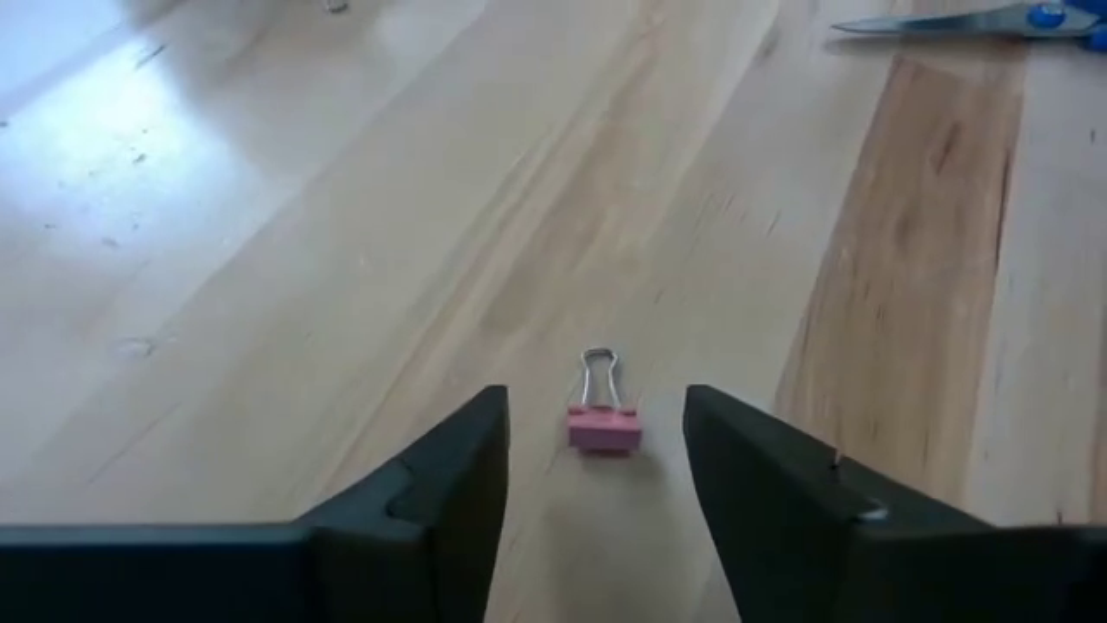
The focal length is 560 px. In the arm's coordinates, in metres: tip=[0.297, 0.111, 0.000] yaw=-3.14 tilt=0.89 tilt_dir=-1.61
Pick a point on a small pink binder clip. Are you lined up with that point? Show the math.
Small pink binder clip: at (601, 426)
Going straight down, the gripper lands at: (601, 436)
Error right in the image ≈ 0.000 m
Error up in the image ≈ 0.002 m
Image right, in the arm's axes = (cos(yaw), sin(yaw)) = (cos(-3.14), sin(-3.14)) = (-1.000, -0.002)
Image up, in the arm's axes = (-sin(yaw), cos(yaw)) = (0.002, -1.000)
Move = error right · image right + error up · image up = 0.000 · (-1.000, -0.002) + 0.002 · (0.002, -1.000) = (0.000, -0.002) m
New position = tip + move = (0.297, 0.111) + (0.000, -0.002) = (0.297, 0.109) m
Length of the move = √(0.000² + (-0.002)²) = 0.002 m
Lined up (within 0.02 m)? 0.002 < 0.02, so yes
